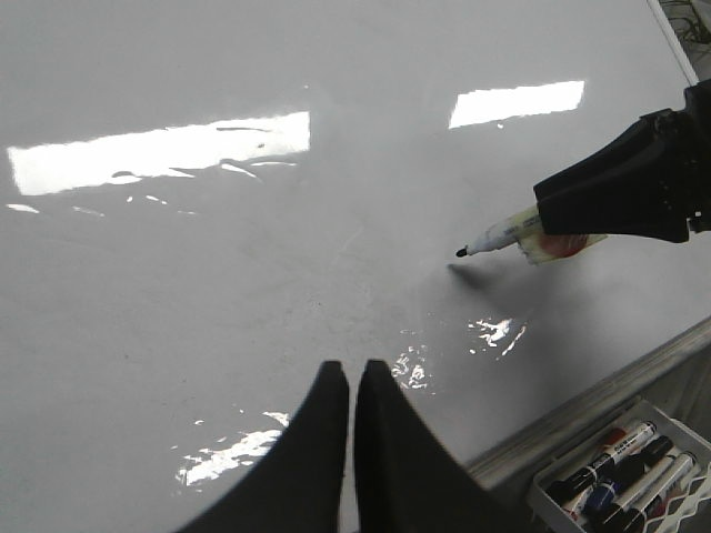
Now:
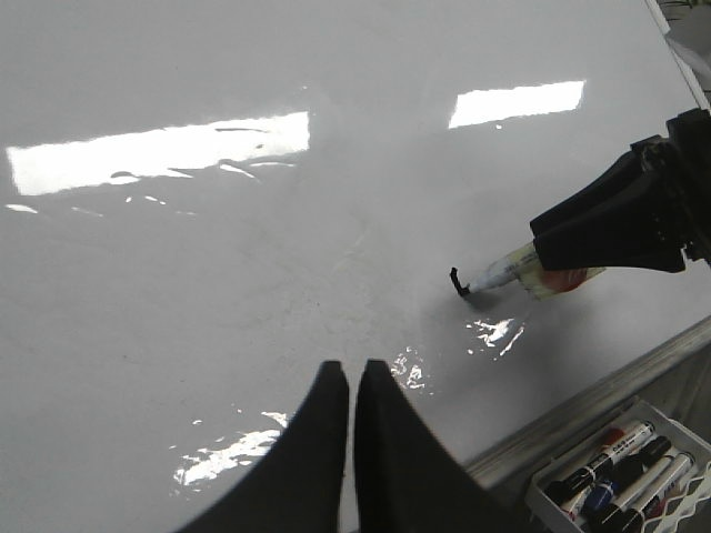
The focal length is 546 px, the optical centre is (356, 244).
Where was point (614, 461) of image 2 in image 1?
[616, 461]
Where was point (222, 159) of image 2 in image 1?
[224, 159]
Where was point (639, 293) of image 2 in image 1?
[641, 293]
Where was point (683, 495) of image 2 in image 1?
[685, 495]
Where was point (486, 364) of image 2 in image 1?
[488, 364]
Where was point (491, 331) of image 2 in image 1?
[493, 331]
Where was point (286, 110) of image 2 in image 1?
[287, 110]
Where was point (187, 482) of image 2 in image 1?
[188, 482]
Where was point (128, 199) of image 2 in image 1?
[129, 199]
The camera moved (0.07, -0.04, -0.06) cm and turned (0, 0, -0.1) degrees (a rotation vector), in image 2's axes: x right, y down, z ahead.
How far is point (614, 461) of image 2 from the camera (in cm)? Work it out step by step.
Match in image 1: (616, 461)
Lens distortion: small
Without the rotation = (616, 461) rotated by (0, 0, 0.1) degrees = (616, 461)
Disparity in x = 616 - 614 = 2 px, too small to triangulate
Depth ≈ 51.7 cm
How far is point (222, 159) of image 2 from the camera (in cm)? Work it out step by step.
Match in image 1: (224, 159)
Lens distortion: small
Without the rotation = (224, 159) rotated by (0, 0, 0.1) degrees = (224, 159)
Disparity in x = 224 - 222 = 2 px, too small to triangulate
Depth ≈ 29.2 cm
